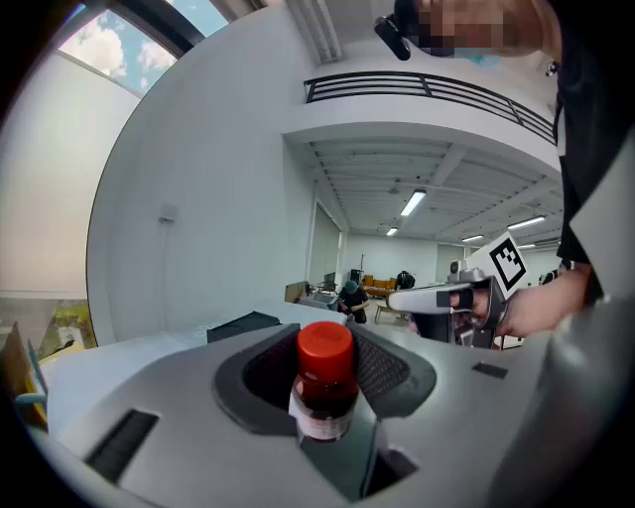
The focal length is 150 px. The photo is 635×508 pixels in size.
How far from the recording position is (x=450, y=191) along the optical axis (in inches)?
88.80

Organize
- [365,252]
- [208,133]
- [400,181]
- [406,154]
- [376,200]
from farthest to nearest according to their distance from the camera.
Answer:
[365,252]
[376,200]
[400,181]
[406,154]
[208,133]

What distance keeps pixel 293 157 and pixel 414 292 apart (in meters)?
1.994

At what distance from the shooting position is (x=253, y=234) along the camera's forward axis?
1.204m

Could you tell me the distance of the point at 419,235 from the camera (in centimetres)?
499.5

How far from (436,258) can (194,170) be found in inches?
266.25

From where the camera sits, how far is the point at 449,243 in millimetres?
4683

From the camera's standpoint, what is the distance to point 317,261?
344.9 cm

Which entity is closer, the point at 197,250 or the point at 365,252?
the point at 197,250

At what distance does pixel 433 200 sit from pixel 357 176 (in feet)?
6.337

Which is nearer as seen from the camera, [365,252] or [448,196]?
[448,196]

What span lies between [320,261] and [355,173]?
218.5 centimetres

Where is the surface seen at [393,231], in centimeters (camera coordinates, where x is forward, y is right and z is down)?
(468.8, 247.4, -68.8)

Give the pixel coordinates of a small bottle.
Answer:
(324, 382)

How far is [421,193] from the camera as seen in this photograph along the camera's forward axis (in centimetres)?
204.7

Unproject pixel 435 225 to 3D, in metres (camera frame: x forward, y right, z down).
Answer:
(4.281, 3.895, -0.894)

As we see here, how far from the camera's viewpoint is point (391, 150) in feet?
5.516

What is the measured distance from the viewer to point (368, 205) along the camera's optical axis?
373.6 centimetres
